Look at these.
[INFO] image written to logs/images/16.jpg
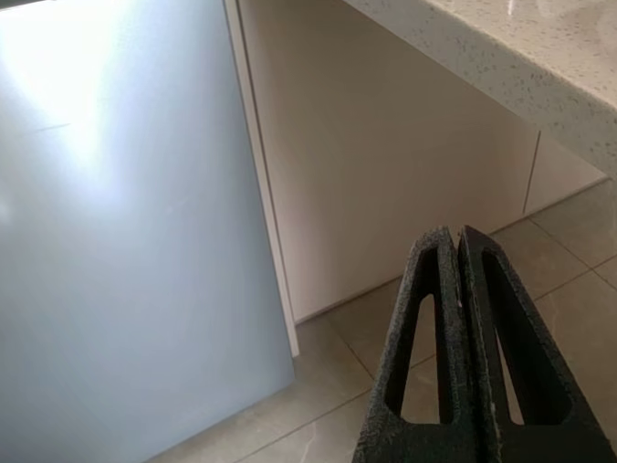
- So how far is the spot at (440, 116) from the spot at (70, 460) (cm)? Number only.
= 80.4
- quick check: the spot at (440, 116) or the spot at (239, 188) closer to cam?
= spot at (239, 188)
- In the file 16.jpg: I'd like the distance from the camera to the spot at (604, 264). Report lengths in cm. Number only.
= 124.7
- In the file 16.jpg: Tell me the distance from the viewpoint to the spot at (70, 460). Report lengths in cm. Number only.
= 95.2
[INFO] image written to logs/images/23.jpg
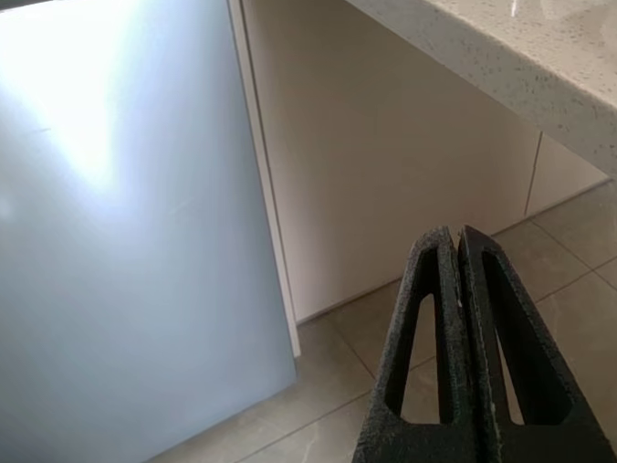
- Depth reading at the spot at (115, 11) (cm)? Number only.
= 62.8
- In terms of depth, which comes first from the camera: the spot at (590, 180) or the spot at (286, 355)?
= spot at (286, 355)
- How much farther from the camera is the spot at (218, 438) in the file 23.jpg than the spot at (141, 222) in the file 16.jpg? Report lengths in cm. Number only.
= 29.9
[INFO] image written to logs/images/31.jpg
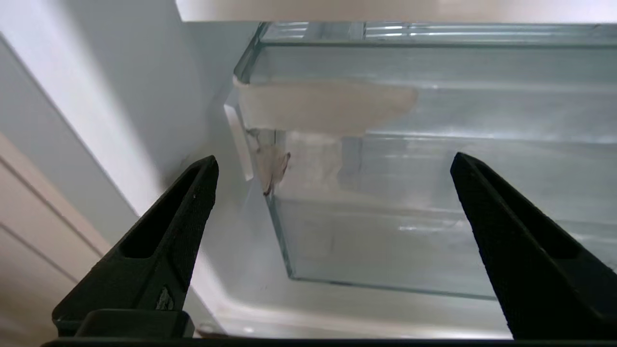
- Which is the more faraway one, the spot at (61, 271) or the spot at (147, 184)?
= spot at (61, 271)
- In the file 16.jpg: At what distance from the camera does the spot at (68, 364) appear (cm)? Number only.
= 84.4
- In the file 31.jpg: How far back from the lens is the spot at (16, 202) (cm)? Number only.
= 18.5
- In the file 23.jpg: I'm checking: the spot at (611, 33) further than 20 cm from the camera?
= Yep.
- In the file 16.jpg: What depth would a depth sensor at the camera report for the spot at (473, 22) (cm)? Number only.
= 38.5
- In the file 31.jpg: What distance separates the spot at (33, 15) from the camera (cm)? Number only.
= 8.9
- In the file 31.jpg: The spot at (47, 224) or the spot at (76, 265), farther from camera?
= spot at (76, 265)
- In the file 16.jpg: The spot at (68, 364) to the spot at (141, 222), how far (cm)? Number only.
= 23.3
